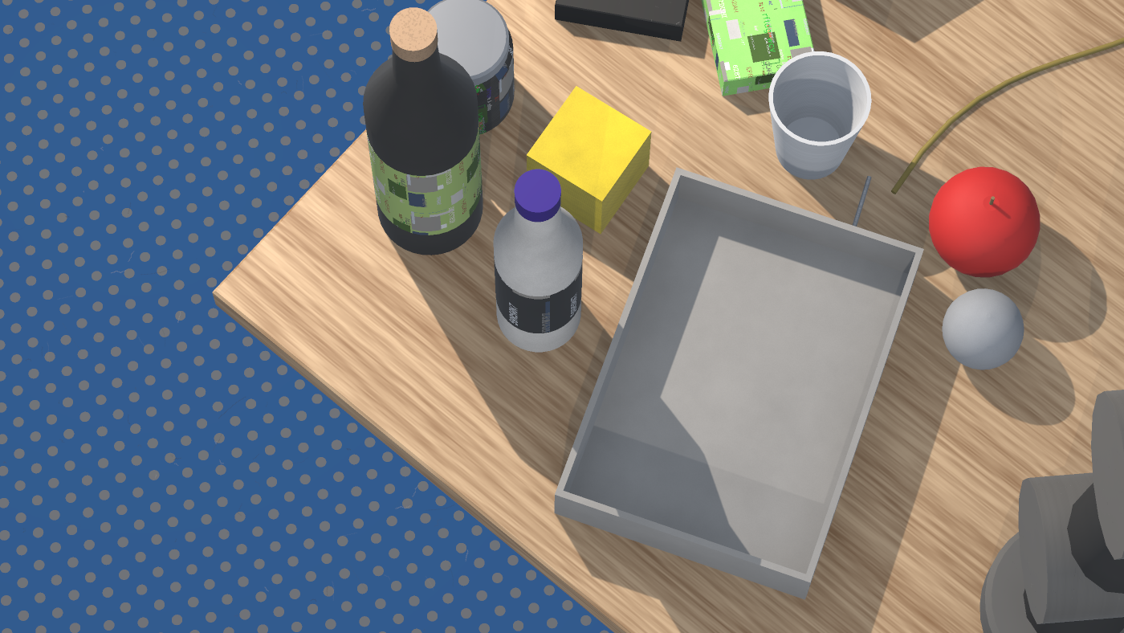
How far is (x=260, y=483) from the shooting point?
305.9 centimetres

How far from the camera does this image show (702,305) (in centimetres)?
223.5

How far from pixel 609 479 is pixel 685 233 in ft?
0.630

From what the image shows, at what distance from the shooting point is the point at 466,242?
2254 millimetres

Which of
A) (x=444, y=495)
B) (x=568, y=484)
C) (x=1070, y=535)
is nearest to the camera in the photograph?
(x=1070, y=535)

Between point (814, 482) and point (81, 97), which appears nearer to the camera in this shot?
point (814, 482)

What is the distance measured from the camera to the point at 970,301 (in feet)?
7.172

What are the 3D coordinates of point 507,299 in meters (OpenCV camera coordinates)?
(-0.038, -0.012, 2.149)

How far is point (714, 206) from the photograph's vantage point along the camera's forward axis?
2.254m

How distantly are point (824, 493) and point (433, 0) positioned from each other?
1.179 metres

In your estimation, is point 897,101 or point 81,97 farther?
point 81,97

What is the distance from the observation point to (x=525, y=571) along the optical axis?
3.030 m

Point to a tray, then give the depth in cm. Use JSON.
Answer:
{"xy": [738, 382], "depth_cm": 221.6}

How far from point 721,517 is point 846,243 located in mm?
217

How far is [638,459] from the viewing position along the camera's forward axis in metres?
2.197

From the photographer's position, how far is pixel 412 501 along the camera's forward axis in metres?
3.053

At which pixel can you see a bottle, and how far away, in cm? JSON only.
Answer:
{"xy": [538, 267], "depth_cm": 208.2}

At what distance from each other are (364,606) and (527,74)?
2.844ft

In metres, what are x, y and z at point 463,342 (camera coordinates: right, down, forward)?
(-0.070, 0.018, 2.229)
